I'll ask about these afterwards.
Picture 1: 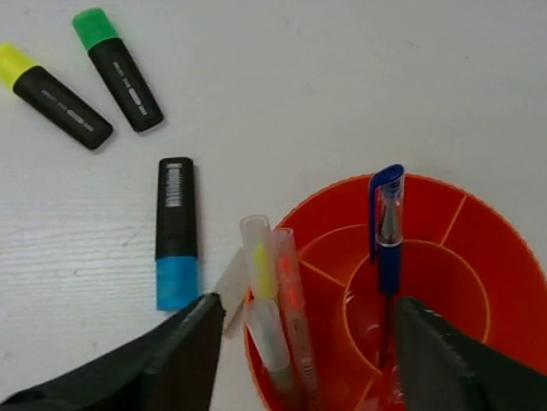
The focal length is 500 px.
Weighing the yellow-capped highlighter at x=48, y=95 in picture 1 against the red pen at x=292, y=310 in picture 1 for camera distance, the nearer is the red pen.
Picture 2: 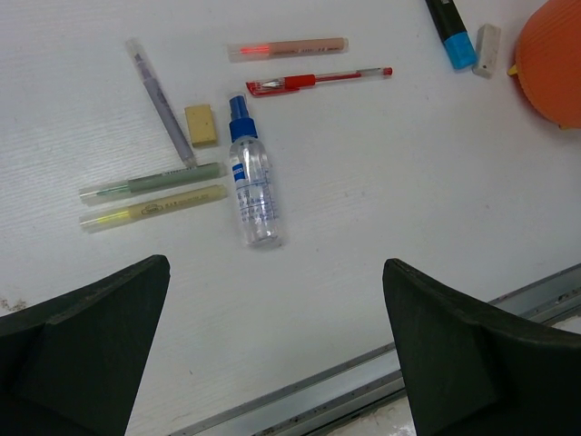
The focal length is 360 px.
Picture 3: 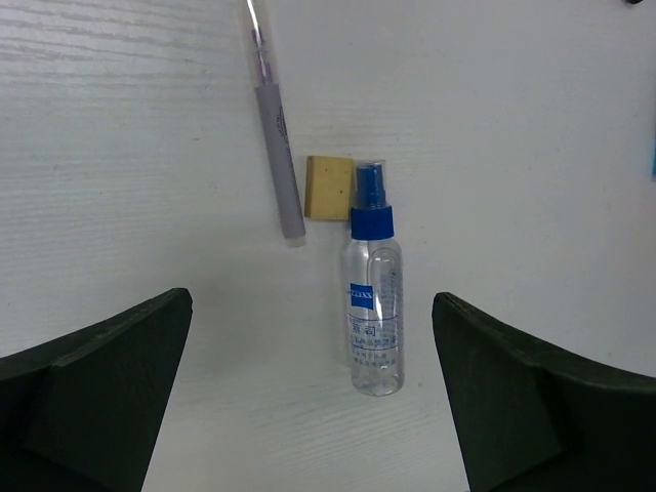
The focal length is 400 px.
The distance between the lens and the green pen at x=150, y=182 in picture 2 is 29 centimetres.
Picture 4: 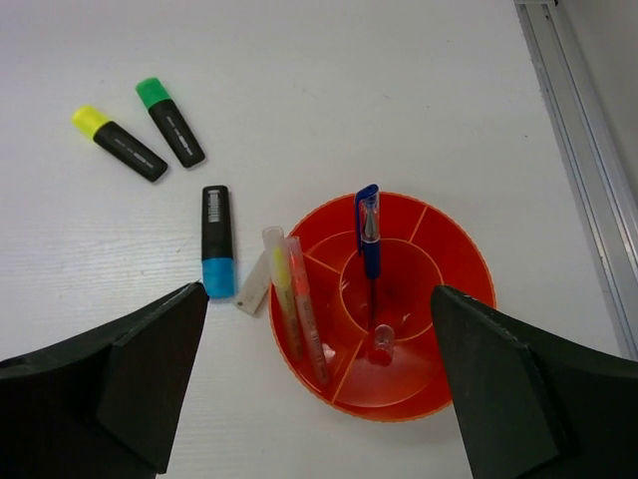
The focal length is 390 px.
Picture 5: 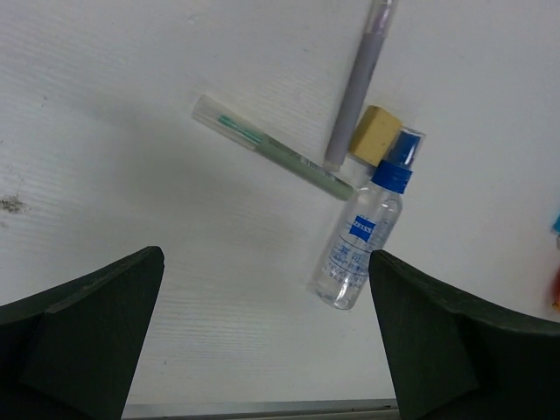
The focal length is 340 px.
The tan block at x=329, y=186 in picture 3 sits 21 centimetres from the camera.
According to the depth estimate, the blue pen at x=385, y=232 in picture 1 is 19 centimetres from the camera.
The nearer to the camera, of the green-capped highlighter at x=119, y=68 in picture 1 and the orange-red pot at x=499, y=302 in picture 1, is the orange-red pot.
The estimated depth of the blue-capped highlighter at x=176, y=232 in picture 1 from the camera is 32 centimetres.
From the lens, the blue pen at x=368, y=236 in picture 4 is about 22 centimetres away.
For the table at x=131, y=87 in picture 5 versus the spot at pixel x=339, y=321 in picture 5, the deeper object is the spot at pixel x=339, y=321 in picture 5.
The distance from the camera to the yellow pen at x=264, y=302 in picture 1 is 23 centimetres.
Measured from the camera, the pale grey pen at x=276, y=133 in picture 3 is 20 centimetres away.
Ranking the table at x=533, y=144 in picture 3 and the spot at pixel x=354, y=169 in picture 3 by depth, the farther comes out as the table at x=533, y=144 in picture 3.
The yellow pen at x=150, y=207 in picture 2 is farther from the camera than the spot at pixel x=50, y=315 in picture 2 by 21 centimetres.
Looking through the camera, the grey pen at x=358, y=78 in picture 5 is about 20 centimetres away.
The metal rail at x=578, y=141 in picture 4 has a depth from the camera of 43 centimetres.
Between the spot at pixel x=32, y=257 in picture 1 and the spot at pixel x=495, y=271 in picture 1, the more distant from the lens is the spot at pixel x=32, y=257 in picture 1.
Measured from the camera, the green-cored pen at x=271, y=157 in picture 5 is 20 centimetres away.
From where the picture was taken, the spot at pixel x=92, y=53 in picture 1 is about 38 centimetres away.
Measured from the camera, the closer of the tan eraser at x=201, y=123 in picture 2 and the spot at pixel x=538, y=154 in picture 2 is the tan eraser at x=201, y=123 in picture 2.
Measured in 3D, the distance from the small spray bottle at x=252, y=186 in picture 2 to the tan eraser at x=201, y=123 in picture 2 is 7 centimetres.
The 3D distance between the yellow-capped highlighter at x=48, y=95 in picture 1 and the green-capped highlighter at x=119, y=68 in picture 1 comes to 5 centimetres.
